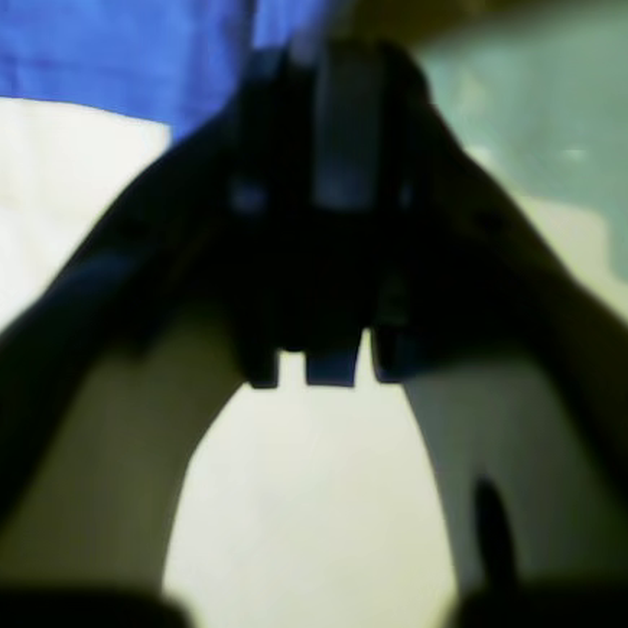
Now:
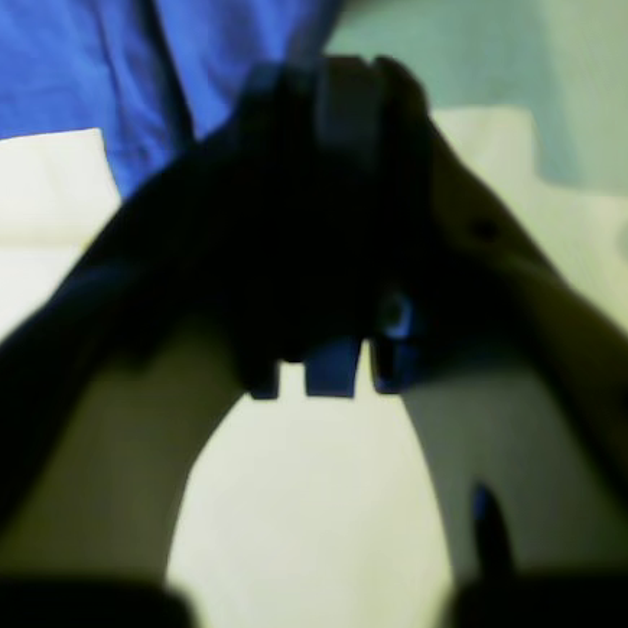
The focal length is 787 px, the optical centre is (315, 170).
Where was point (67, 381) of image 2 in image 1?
on the gripper
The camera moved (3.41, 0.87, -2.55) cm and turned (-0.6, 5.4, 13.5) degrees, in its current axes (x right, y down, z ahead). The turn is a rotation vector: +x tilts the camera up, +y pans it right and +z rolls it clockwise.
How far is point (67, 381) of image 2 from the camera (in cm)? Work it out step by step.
Match in image 1: it moves with the camera, so can't triangulate
Depth by eye: about 6.6 cm
